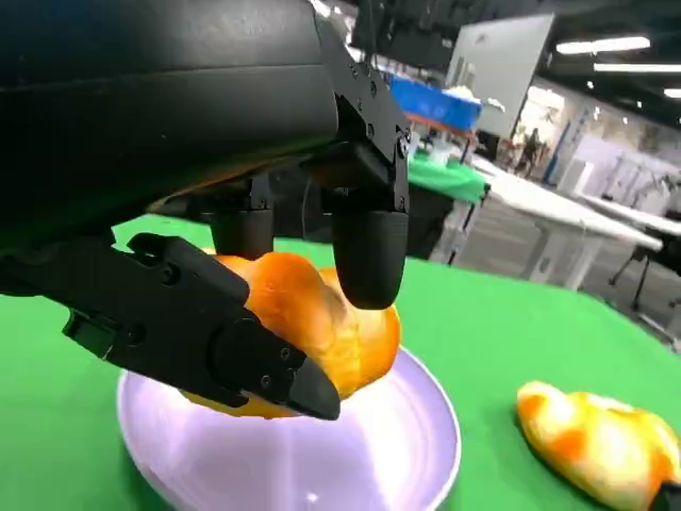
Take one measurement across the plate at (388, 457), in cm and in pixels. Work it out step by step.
Real span ≈ 17.7 cm
Edges: (129, 451), (458, 426)
Span in pixels = √((458 − 129)² + (451 − 426)²) = 330 px
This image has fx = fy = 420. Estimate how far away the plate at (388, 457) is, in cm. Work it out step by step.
Distance = focal length × real span ÷ span in pixels = 420 × 17.7 ÷ 330 = 22.5 cm
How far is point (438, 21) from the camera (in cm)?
222.0
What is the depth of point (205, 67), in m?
0.07
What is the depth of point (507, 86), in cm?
132.5
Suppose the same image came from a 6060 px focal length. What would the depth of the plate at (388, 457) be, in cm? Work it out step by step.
Distance = focal length × real span ÷ span in pixels = 6060 × 17.7 ÷ 330 = 325.0 cm
